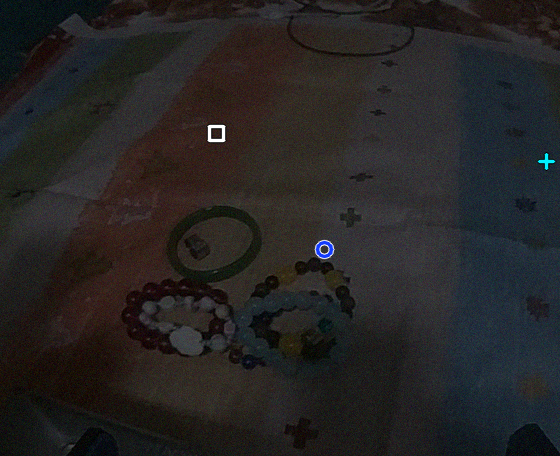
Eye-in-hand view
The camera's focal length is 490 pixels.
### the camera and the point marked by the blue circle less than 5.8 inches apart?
Nope

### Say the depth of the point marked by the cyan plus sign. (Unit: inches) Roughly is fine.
16

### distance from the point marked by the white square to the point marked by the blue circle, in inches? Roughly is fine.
8

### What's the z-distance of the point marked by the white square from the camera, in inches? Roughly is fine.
19

